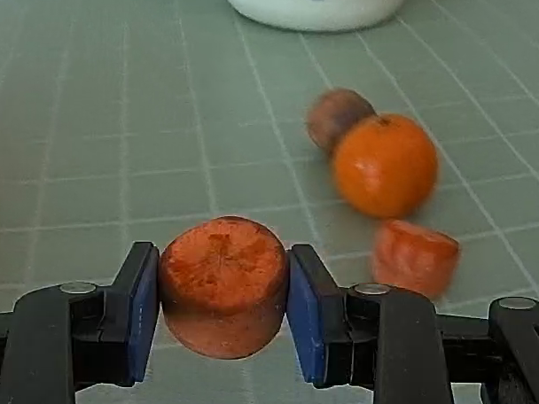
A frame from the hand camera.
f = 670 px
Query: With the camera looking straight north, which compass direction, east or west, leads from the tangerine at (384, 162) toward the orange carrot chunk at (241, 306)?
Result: west
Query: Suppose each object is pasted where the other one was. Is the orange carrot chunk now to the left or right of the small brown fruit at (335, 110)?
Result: right
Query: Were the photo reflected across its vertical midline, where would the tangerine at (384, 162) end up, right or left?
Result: left
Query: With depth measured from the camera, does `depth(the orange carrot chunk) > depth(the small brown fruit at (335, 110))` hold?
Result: no
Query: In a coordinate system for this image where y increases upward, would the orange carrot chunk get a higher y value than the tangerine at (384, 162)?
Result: no
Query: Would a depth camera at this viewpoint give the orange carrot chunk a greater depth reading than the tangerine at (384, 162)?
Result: no
